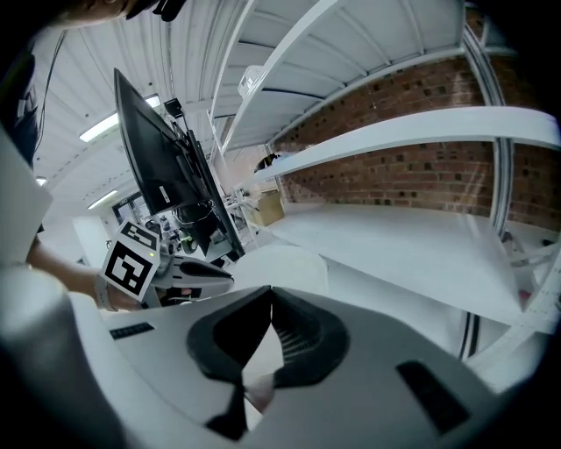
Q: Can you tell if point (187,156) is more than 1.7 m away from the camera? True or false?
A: False.
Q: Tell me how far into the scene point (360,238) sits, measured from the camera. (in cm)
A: 54.6 cm.
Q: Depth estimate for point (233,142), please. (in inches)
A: 42.9 in.
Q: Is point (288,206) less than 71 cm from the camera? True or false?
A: False.
